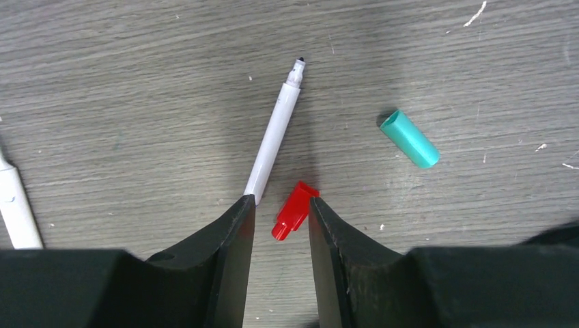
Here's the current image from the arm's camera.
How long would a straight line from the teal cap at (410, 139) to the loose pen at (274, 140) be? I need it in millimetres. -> Approximately 66 millimetres
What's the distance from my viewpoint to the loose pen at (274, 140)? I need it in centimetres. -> Approximately 15.0 centimetres
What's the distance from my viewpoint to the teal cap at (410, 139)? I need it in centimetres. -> Approximately 14.1 centimetres
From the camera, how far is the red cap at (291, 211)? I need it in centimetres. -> Approximately 16.1 centimetres
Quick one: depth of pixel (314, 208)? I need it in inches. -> Approximately 4.8 inches
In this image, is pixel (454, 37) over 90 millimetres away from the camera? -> Yes
